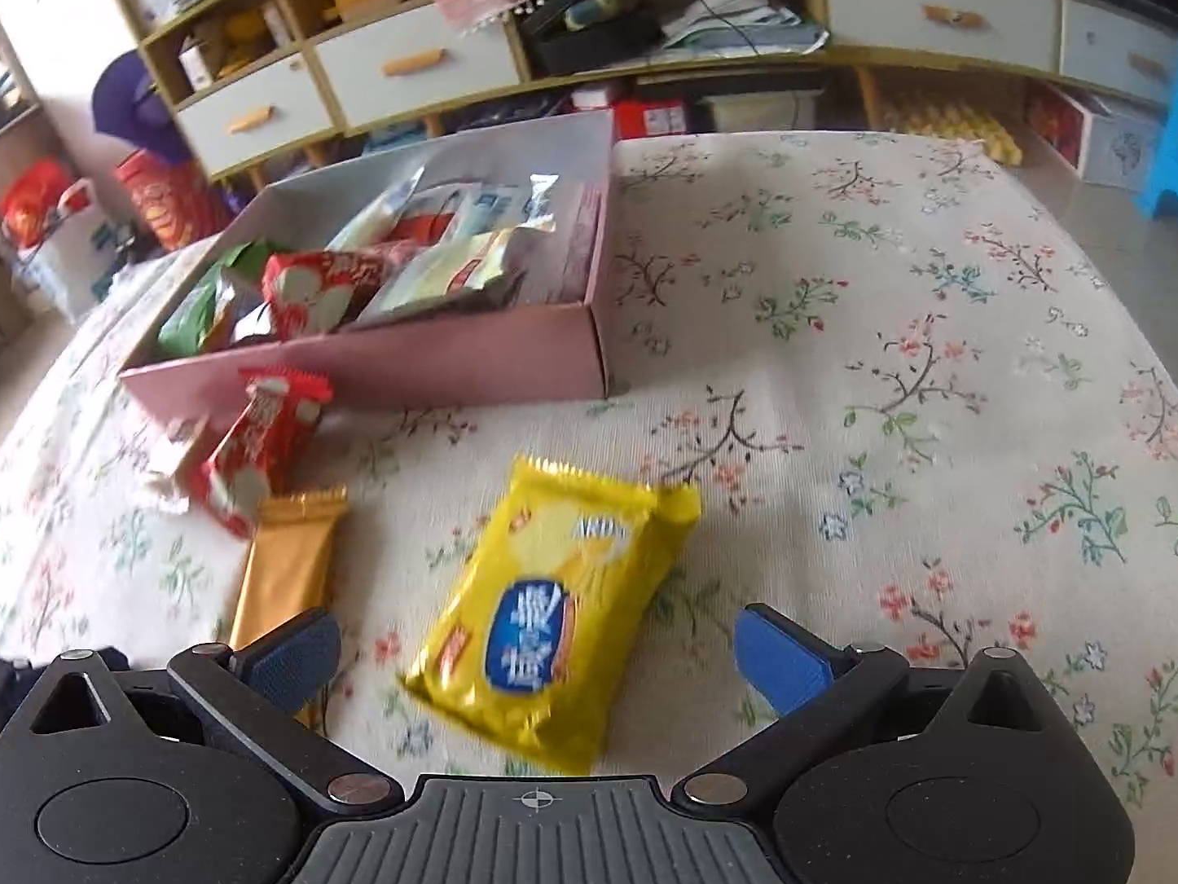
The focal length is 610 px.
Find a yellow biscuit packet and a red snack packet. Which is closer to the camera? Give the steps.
Yellow biscuit packet: at (526, 654), depth ≈ 15.0 cm
Red snack packet: at (250, 463), depth ≈ 22.2 cm
Compare the depths: 15.0 < 22.2
Answer: yellow biscuit packet
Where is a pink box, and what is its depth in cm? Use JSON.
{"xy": [517, 352], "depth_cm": 21.3}
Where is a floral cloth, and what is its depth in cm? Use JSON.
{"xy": [934, 441], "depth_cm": 17.6}
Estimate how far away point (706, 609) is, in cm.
16.6
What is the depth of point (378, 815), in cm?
5.4
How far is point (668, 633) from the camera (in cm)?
16.5
